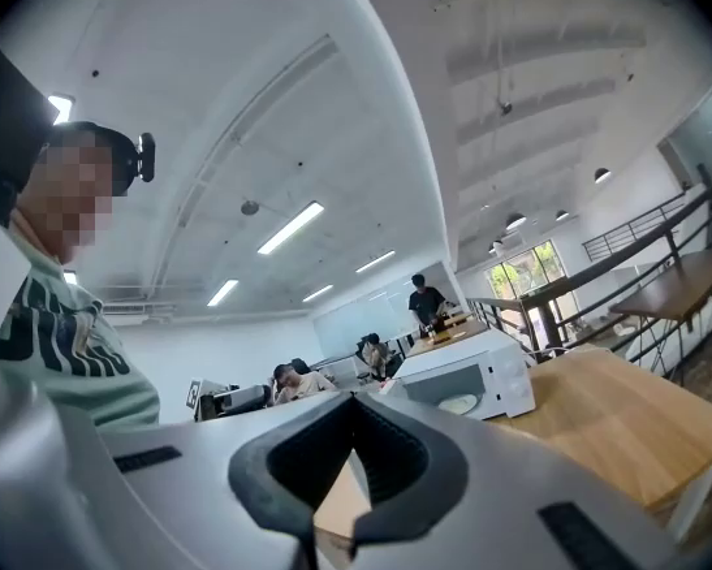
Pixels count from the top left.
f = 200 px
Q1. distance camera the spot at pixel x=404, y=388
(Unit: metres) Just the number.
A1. 0.66

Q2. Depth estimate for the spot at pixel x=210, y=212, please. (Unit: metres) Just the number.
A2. 2.55

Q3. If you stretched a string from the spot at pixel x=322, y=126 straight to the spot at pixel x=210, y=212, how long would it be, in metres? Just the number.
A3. 2.03

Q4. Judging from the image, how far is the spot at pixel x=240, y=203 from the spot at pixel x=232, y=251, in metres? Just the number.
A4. 1.35

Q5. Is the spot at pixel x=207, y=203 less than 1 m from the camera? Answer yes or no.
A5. No

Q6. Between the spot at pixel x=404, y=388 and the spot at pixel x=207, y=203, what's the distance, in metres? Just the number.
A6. 3.30

